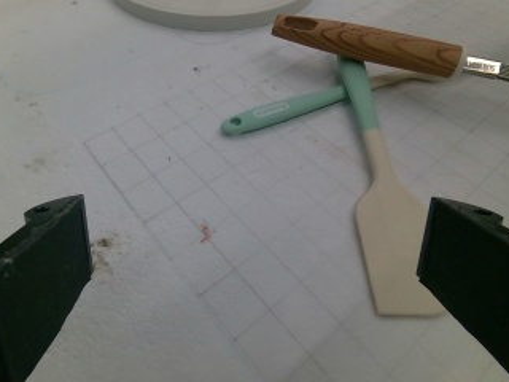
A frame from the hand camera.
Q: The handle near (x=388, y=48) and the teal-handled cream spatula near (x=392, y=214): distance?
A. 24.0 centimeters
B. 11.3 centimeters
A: B
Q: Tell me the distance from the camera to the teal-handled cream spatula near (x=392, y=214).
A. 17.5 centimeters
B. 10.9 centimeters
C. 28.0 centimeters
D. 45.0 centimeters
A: A
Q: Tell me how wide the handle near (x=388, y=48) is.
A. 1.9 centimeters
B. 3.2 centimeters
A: A
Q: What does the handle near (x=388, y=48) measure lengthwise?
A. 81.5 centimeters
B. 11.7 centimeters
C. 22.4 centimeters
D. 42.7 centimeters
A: B
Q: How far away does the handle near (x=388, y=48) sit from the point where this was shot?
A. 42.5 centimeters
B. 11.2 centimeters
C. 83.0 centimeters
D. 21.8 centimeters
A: D
